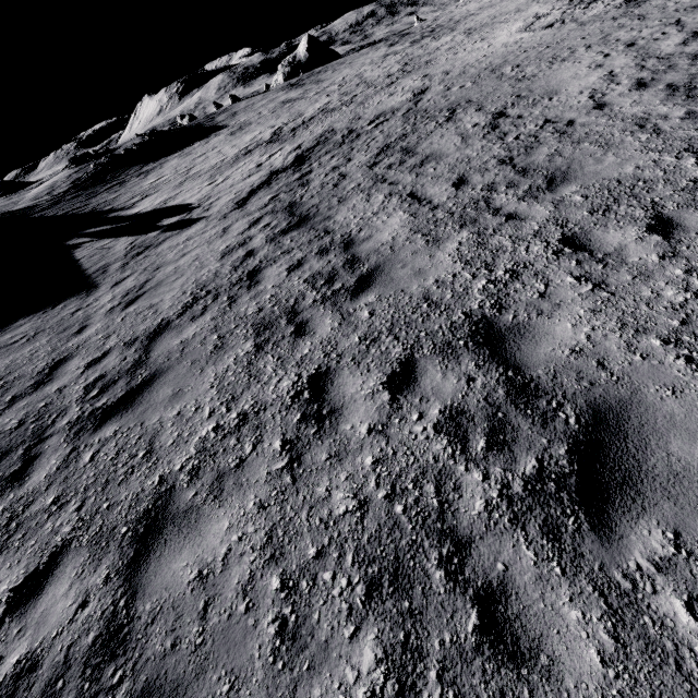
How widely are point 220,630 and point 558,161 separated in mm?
8938

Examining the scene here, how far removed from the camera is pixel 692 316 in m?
3.52

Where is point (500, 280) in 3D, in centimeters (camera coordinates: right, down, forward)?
(211, -95, 487)

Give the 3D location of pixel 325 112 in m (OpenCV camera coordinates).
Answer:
(-1.49, -14.98, 22.14)

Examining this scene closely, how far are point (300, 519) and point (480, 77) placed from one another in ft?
60.1

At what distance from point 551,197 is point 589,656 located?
250 inches

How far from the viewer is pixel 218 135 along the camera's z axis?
35031 millimetres

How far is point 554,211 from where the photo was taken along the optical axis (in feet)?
18.8

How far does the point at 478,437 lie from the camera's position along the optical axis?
3211 millimetres

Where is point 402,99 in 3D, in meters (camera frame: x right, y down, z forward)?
(2.60, -12.02, 16.83)

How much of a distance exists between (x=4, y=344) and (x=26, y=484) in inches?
232

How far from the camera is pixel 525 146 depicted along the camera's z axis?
8070 millimetres

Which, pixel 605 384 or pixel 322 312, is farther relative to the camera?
pixel 322 312

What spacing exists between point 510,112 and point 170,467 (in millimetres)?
12260

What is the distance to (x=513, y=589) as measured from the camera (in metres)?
2.32

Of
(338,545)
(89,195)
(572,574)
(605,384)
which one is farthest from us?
(89,195)

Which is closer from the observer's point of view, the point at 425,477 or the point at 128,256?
the point at 425,477

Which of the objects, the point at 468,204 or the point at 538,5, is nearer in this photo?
the point at 468,204

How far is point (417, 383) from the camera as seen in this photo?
3898 mm

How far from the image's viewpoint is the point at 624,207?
520cm

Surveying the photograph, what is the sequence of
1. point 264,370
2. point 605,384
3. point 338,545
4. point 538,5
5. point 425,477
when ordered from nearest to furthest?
point 338,545 → point 425,477 → point 605,384 → point 264,370 → point 538,5

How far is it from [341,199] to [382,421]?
7649 millimetres

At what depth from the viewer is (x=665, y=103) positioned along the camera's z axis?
7.28 meters
